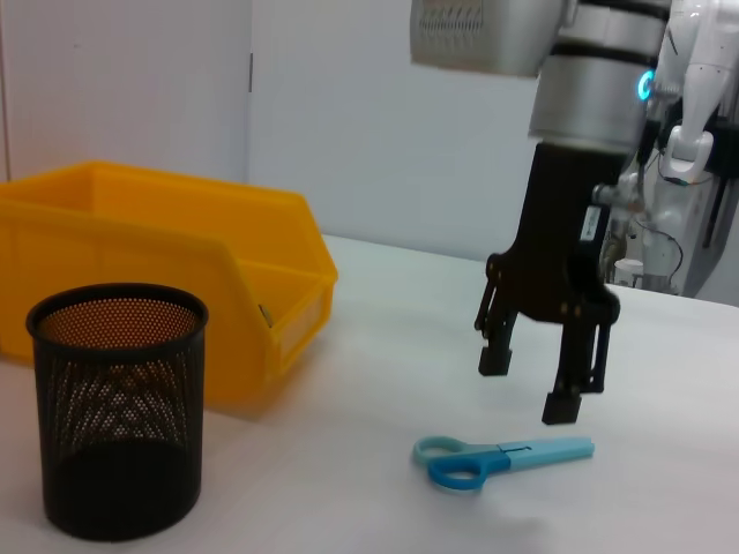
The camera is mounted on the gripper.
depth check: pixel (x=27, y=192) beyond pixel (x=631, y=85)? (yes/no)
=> Yes.
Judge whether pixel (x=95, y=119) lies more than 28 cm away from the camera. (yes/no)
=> Yes.
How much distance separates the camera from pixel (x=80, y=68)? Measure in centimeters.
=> 54.6 cm.
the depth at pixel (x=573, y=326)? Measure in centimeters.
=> 35.8 cm.
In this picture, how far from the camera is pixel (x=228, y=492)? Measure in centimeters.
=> 38.5 cm.
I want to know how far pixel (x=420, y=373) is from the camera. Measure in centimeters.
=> 53.9 cm.
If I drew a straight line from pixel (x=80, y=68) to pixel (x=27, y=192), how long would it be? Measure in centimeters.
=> 11.3 cm.
